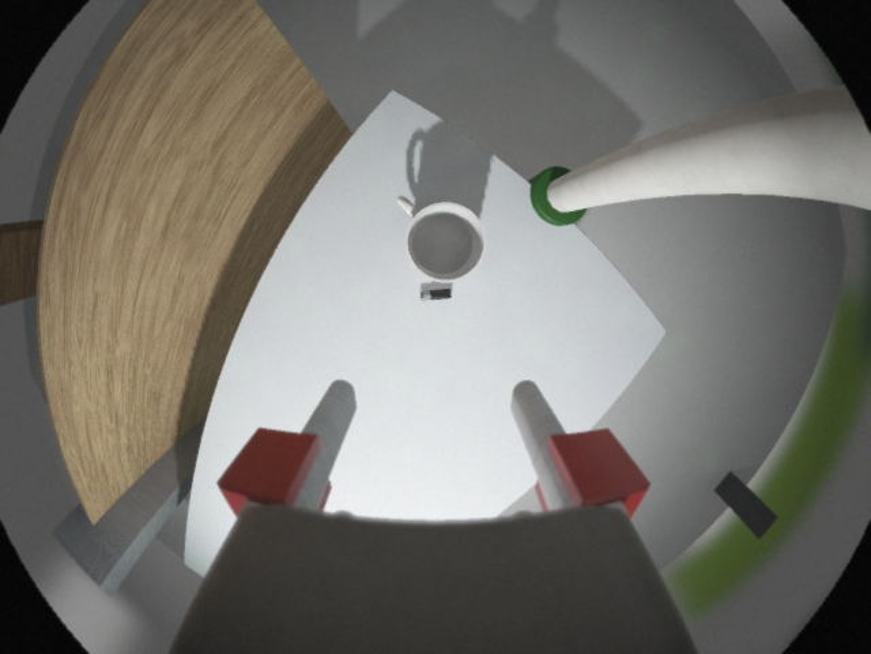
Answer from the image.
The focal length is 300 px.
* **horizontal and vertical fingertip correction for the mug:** right 1.4 centimetres, up 6.2 centimetres
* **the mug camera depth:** 40.2 centimetres
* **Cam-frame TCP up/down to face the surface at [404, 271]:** up
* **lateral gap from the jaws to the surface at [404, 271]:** left 4.2 centimetres
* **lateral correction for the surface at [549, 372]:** right
